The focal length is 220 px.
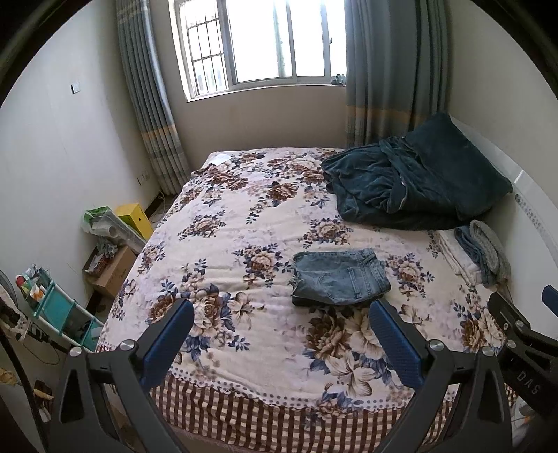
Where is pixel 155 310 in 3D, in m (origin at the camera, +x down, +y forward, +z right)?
(0.295, 0.727, -0.498)

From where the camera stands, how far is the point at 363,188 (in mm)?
1000

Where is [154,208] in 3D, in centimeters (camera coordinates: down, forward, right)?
(-33.6, 217.0, -144.4)

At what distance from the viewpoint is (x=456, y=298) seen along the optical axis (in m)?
0.626

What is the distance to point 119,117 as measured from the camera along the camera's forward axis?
136.3 cm

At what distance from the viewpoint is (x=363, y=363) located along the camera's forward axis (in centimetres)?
54.5

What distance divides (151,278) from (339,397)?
0.895 meters

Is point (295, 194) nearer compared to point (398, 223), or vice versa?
point (398, 223)

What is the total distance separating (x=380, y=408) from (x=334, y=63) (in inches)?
85.19

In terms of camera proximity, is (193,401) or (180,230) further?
(180,230)

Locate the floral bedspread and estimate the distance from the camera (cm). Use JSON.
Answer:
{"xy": [244, 223], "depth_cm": 103.2}

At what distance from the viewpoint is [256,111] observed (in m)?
1.586

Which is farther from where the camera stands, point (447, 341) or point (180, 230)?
point (180, 230)

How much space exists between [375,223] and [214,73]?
6.480ft

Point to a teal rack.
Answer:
(59, 310)

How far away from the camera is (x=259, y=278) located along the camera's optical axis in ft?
2.637

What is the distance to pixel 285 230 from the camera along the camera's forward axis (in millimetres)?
972

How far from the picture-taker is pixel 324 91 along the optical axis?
1.366m

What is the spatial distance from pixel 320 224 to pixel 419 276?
1.665 ft
